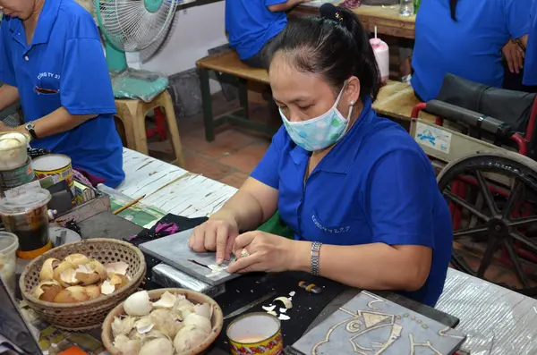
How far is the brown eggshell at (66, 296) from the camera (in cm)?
123.4
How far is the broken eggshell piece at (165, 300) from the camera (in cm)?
121.8
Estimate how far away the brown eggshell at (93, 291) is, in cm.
126.5
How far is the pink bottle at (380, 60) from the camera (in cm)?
367.7
